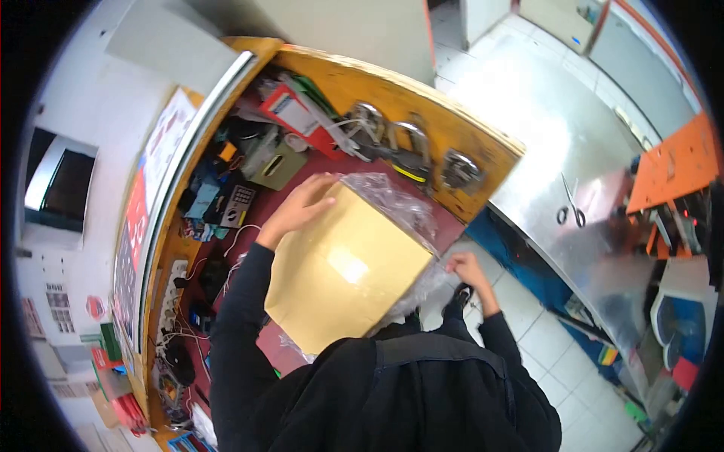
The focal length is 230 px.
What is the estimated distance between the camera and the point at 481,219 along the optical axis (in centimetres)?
112.0

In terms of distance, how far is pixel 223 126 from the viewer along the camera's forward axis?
0.56 metres

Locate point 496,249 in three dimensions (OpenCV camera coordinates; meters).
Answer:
(0.667, 0.087, 1.102)

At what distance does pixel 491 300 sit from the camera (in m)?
0.45

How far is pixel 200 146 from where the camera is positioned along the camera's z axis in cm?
29.2

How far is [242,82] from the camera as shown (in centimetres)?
27.9

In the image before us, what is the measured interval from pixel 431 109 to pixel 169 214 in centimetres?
46.5

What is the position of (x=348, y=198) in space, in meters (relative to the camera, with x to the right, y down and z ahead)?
(-0.045, -0.069, 0.458)

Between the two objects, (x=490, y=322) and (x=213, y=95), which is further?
(x=490, y=322)

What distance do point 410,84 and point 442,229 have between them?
43.0 centimetres

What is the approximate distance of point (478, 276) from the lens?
0.48m

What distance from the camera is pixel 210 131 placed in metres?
0.29

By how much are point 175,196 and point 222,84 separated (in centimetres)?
21.6

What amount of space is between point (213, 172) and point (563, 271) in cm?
102.4

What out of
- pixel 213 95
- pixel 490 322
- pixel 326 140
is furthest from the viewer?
pixel 326 140

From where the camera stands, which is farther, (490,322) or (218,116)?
(490,322)

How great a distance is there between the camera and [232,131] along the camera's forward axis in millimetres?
566

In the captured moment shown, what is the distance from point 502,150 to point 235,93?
0.39 meters

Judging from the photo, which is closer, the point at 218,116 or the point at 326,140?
the point at 218,116

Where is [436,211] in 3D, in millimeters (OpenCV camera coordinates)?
(172, -56, 590)

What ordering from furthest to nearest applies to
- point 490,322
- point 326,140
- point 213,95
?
1. point 326,140
2. point 490,322
3. point 213,95

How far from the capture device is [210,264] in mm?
846

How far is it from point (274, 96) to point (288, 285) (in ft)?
1.32
